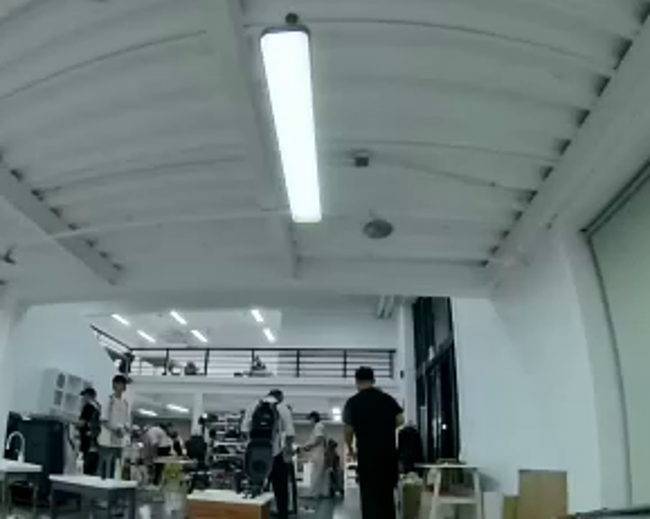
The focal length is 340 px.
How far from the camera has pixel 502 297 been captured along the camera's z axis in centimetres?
296.4

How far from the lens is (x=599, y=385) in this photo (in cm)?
157.3

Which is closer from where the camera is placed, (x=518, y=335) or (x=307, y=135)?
(x=307, y=135)

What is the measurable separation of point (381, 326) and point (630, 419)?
4.769 meters

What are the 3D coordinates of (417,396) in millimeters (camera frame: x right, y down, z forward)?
(1605, 2296, 5364)

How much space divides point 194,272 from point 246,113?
1.918 metres

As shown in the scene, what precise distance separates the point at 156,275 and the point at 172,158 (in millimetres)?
1516

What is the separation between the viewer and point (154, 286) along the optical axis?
3.267 metres

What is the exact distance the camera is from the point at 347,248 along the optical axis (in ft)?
10.184

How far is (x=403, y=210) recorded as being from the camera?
2.627 meters

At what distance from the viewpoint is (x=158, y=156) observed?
219.0 centimetres

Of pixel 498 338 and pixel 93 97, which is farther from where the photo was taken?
pixel 498 338

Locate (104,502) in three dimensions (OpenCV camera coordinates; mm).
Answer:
(-1941, 1895, 2090)

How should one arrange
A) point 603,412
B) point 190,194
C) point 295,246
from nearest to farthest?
point 603,412, point 190,194, point 295,246

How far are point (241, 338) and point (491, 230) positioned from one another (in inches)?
186.73

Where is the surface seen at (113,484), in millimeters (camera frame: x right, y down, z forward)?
(-1844, 1749, 2169)

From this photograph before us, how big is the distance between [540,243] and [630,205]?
745mm

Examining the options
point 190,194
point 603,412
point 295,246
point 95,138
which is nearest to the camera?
point 603,412

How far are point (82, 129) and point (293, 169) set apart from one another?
4.475ft

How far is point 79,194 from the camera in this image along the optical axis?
2.422 m

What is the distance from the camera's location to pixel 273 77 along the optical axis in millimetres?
1440

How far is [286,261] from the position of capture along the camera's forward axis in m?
3.021

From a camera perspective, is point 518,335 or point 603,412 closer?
point 603,412
